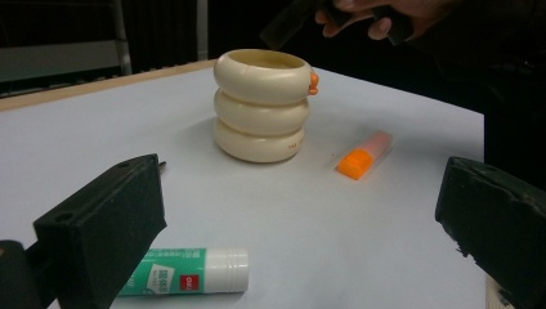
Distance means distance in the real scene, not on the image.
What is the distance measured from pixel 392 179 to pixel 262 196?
0.482 ft

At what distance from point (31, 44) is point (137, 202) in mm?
1906

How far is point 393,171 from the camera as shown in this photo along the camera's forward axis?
0.315 meters

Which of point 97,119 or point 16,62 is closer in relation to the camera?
point 97,119

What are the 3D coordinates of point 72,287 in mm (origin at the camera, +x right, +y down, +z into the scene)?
(-40, 26, 55)

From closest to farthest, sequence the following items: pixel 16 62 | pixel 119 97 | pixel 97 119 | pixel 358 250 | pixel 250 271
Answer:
pixel 250 271 < pixel 358 250 < pixel 97 119 < pixel 119 97 < pixel 16 62

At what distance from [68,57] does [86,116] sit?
155.2 centimetres

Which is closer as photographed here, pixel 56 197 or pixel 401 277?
pixel 401 277

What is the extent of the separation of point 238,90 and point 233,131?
1.80 inches

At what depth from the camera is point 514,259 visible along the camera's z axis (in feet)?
0.204

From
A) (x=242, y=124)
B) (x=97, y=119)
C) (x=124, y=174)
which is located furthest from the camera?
(x=97, y=119)

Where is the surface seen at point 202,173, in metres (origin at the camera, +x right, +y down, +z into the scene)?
(-0.068, 0.018, 0.273)

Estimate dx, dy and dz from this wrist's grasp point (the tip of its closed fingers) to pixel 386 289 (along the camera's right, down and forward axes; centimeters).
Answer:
(6.7, 8.3, 7.3)

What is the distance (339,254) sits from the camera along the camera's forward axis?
20.7cm

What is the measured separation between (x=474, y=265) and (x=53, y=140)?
1.326 ft

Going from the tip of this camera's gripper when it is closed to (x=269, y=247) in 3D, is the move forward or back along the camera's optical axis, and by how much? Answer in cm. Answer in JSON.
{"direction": "forward", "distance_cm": 9.2}

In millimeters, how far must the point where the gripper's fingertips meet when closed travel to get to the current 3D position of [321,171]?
190

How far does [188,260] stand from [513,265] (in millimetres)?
145

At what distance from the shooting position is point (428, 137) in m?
0.411

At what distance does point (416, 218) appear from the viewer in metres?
0.253

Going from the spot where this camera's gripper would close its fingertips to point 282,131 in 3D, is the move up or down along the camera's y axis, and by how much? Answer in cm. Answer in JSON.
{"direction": "up", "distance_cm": 3.0}

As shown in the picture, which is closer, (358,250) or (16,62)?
(358,250)

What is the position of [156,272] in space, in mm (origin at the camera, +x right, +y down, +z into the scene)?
(-65, 65, 154)

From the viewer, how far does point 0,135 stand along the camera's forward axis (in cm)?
28.7

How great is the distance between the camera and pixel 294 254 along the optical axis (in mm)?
203

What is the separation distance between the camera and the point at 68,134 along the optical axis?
0.305 meters

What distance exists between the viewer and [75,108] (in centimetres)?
35.7
